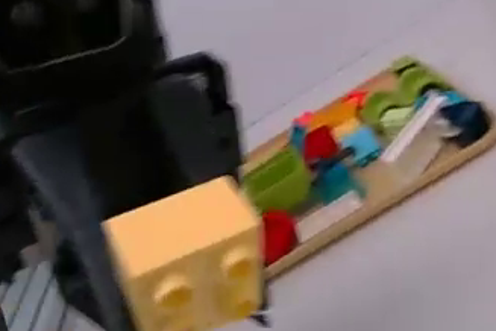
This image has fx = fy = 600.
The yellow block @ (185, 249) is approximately 3.2 cm in width.
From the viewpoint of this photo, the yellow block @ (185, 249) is 13.3 cm away.
